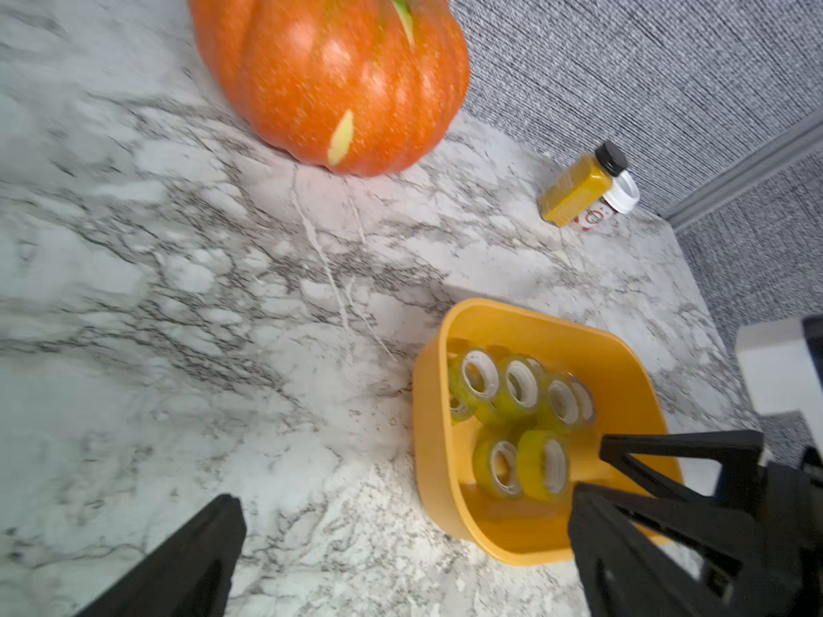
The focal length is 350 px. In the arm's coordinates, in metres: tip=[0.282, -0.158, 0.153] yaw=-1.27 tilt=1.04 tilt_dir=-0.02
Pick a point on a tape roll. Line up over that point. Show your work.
Tape roll: at (494, 455)
Where the gripper would land: (288, 511)
Offset right in the image: about 0.147 m
Offset up in the image: about 0.036 m
Image right, in the arm's axes = (cos(yaw), sin(yaw)) = (cos(-1.27), sin(-1.27)) = (0.296, -0.955)
Image up, in the arm's axes = (-sin(yaw), cos(yaw)) = (0.955, 0.296)
Move = offset right * image right + offset up * image up = 0.147 * (0.296, -0.955) + 0.036 * (0.955, 0.296) = (0.078, -0.130) m
New position = tip + move = (0.282, -0.158) + (0.078, -0.130) = (0.360, -0.288) m
Distance to move = sqrt(0.078^2 + (-0.130)^2) = 0.152 m
Already lined up (within 0.02 m)? 0.152 >= 0.02, so no
